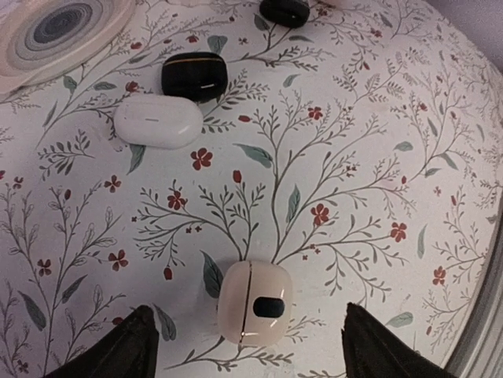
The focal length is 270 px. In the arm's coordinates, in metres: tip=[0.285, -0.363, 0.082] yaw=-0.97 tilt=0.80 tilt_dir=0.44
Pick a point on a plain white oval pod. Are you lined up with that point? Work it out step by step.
Plain white oval pod: at (149, 120)
Going straight down, the gripper lands at: (236, 306)
Gap right in the image: about -0.061 m
Gap up in the image: about 0.117 m
Image right, in the arm's axes = (cos(yaw), sin(yaw)) = (cos(-0.97), sin(-0.97)) = (0.565, -0.825)
Image up, in the arm's axes = (-sin(yaw), cos(yaw)) = (0.825, 0.565)
Move = gap right * image right + gap up * image up = -0.061 * (0.565, -0.825) + 0.117 * (0.825, 0.565) = (0.062, 0.116) m
Target = tip + move = (0.285, -0.363) + (0.062, 0.116) = (0.347, -0.247) m
Length of the move = sqrt(0.062^2 + 0.116^2) = 0.132 m
Lined up (within 0.02 m)? 0.132 >= 0.02, so no
